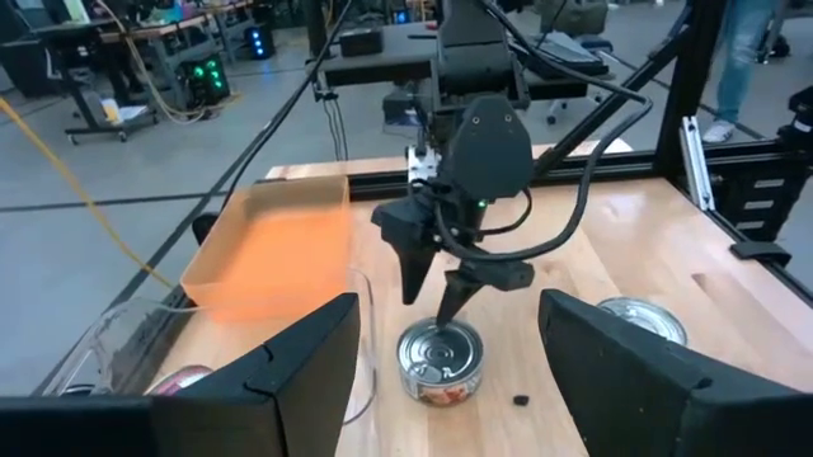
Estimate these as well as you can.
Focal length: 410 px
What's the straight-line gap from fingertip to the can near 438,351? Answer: 12.0 inches
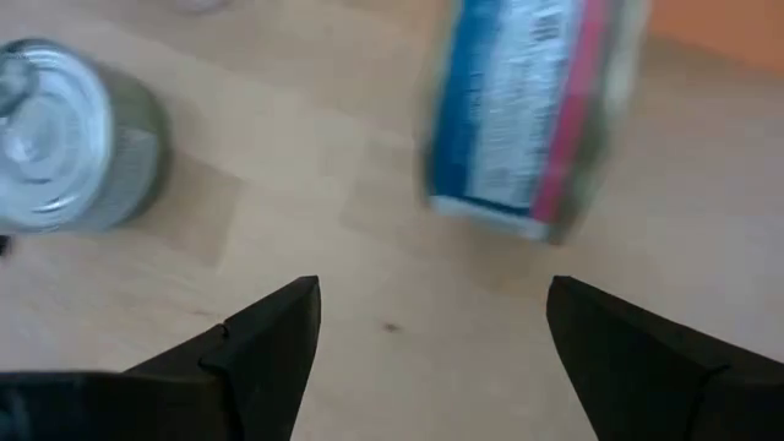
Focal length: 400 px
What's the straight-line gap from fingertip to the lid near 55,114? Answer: 7.2 inches
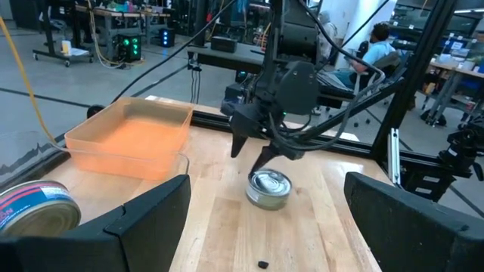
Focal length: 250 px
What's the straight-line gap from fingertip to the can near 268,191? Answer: 13.6 inches
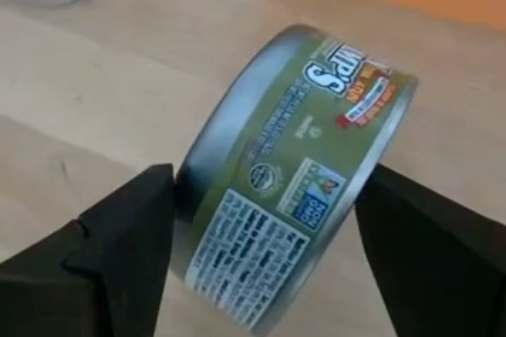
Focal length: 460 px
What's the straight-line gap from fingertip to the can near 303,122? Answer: 0.7 inches
